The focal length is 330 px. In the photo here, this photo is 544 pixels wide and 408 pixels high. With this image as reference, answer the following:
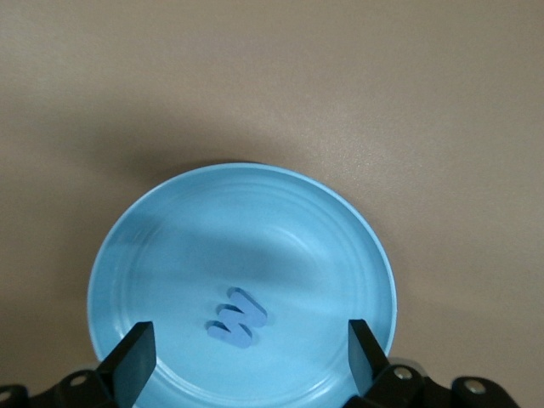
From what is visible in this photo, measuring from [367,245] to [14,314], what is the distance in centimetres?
24.9

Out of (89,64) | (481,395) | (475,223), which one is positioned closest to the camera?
(481,395)

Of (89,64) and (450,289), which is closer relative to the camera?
(89,64)

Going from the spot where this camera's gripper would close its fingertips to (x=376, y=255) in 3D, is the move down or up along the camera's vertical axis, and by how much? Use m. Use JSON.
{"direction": "up", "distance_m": 0.028}

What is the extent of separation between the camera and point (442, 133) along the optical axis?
21.8cm

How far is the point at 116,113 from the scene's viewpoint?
0.21 m

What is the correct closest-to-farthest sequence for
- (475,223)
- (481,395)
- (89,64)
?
(481,395)
(89,64)
(475,223)

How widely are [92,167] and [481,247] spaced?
0.27m

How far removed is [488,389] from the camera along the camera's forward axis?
0.303ft

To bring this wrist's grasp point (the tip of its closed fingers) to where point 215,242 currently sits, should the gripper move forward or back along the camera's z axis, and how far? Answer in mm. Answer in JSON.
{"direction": "forward", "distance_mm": 57}

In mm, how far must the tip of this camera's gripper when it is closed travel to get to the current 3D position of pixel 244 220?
75

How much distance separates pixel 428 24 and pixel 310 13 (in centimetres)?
7.6

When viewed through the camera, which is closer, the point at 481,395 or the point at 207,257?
the point at 481,395

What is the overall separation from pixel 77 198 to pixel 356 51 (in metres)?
0.21

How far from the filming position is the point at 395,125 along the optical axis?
0.22m

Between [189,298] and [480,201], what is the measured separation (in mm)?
212

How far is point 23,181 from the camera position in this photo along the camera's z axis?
0.707 ft

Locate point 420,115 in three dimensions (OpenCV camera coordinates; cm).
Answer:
(9.7, -6.0, 21.6)

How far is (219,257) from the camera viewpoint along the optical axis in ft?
0.73

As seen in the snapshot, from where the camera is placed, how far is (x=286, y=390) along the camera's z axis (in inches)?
9.25

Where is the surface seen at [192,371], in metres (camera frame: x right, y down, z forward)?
(-0.058, 0.119, 0.234)

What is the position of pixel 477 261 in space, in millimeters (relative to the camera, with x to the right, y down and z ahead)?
(145, 40, 233)

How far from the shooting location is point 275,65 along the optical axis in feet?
0.69

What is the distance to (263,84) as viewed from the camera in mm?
211

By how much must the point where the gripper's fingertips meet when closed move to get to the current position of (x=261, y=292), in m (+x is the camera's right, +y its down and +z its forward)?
(0.002, 0.001, 0.064)

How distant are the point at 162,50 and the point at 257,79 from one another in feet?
0.20

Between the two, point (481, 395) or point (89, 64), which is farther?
point (89, 64)
